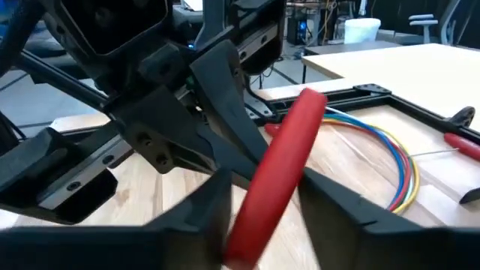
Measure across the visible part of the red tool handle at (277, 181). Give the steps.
Real size ≈ 1.4 cm
Edges: (256, 171), (293, 190)
Apparent size = √((293 - 256)² + (190 - 171)²) = 42 px
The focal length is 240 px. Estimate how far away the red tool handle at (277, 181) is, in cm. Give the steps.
Distance = focal length · real size / apparent size = 240 · 1.4 / 42 = 8.0 cm
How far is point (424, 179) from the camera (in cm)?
33.8
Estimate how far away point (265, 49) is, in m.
0.184
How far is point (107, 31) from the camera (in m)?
0.111
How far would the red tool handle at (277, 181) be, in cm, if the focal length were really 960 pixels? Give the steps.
Distance = focal length · real size / apparent size = 960 · 1.4 / 42 = 32.0 cm
